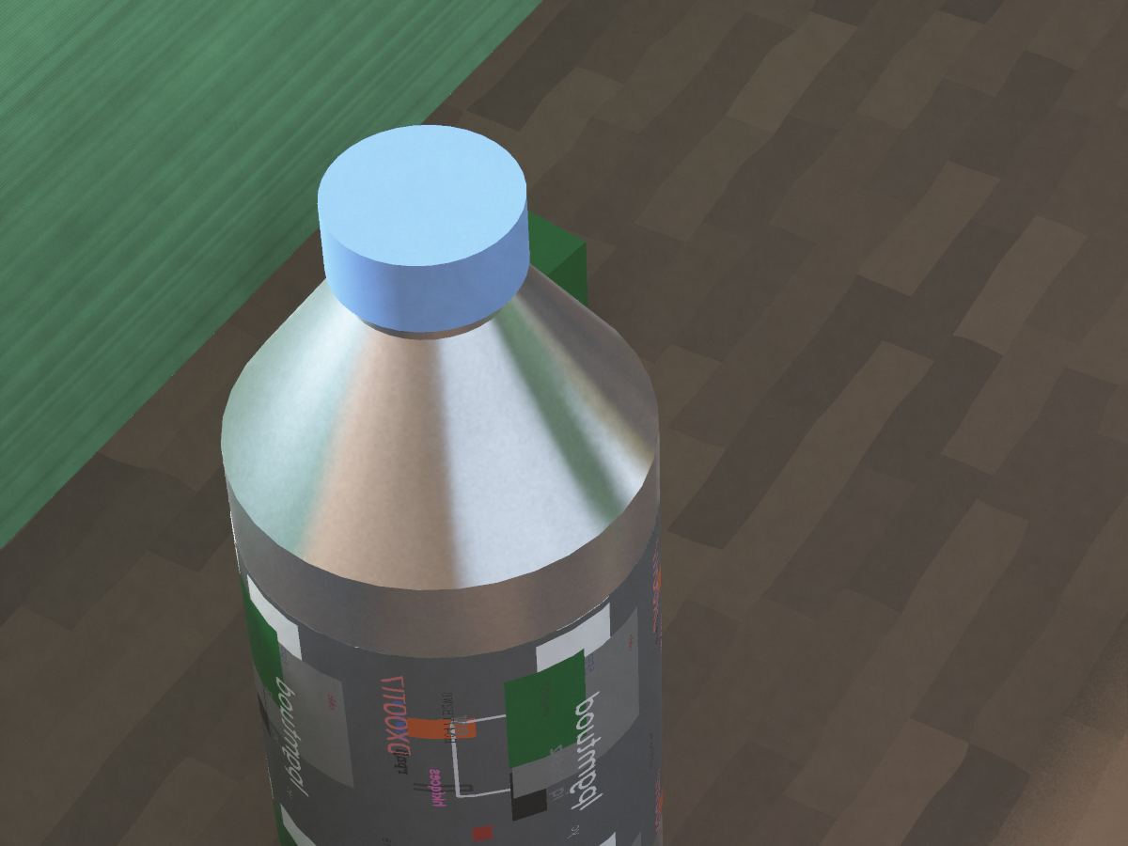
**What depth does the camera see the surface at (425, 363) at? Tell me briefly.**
Somewhere near 0.475 meters.

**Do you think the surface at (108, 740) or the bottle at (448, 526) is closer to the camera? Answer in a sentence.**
That would be the bottle at (448, 526).

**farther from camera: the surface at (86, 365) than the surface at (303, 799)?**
yes

